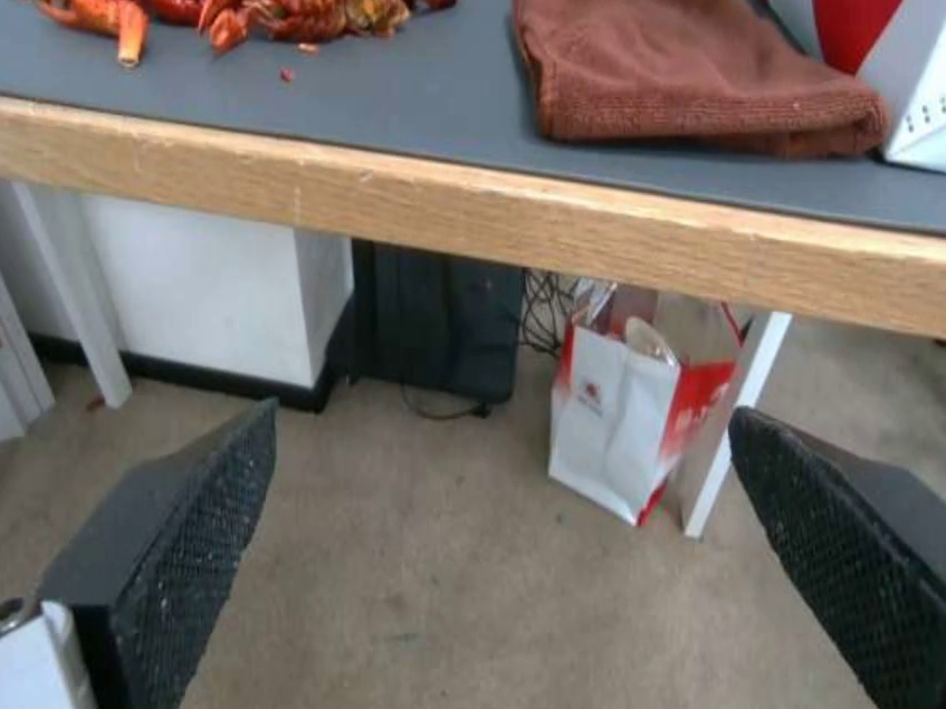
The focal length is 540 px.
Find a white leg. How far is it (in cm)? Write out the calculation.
Location: (60, 233)
Endpoints: (61, 296), (102, 279)
Span in pixels = √((102 − 61)² + (296 − 279)²) = 44 px
Actual span ≈ 9.0 cm
Distance = focal length × actual span / span in pixels = 540 × 9.0 / 44 = 110.5 cm
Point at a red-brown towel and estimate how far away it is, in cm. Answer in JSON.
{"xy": [627, 64], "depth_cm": 22.4}
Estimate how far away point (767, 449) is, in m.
0.109
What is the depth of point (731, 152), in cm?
22.3
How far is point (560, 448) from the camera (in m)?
1.127
